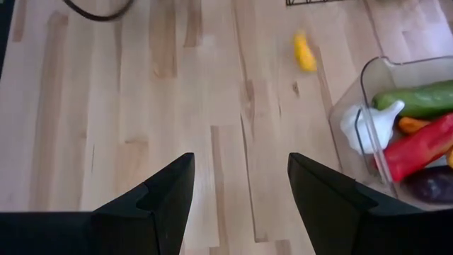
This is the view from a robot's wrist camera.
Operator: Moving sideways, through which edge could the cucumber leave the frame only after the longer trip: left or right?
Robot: left
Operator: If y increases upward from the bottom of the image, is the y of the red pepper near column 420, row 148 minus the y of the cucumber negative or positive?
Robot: negative
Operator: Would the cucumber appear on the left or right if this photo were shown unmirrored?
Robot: right
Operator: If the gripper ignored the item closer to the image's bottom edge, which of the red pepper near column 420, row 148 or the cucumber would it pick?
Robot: the cucumber
